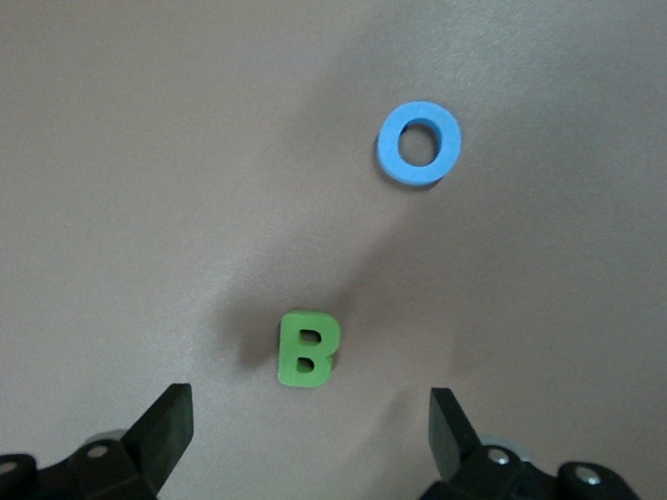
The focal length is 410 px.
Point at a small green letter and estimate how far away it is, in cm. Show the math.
Location: (309, 333)
Opposite edges: (307, 387), (311, 311)
Apparent span = sqrt((311 - 307)^2 + (387 - 311)^2) = 76 px
Actual span ≈ 3.3 cm
Depth = focal length * actual span / apparent span = 410 * 3.3 / 76 = 17.8 cm
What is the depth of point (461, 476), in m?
0.094
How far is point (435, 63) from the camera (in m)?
0.165
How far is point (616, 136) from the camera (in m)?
0.163
